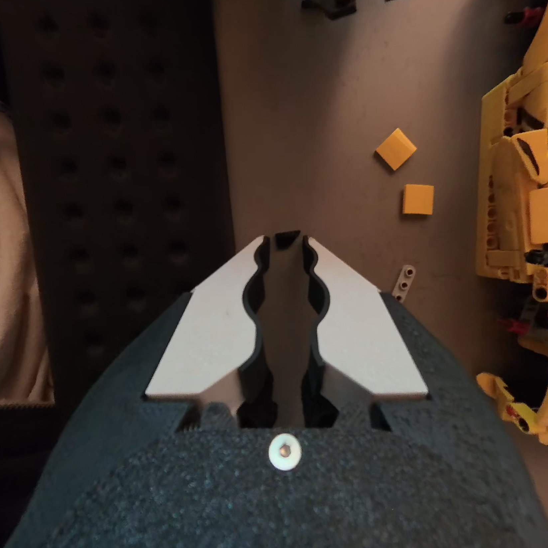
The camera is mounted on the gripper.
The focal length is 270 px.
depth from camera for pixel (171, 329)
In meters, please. Approximately 0.083 meters.
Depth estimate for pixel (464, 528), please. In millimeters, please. Around 40 millimeters.
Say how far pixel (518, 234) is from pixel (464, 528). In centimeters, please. Looks like 13.0 centimeters.
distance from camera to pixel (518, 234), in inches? It's about 4.7 inches away.
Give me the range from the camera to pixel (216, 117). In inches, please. Roughly 5.6 inches.
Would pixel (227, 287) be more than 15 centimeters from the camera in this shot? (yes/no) no
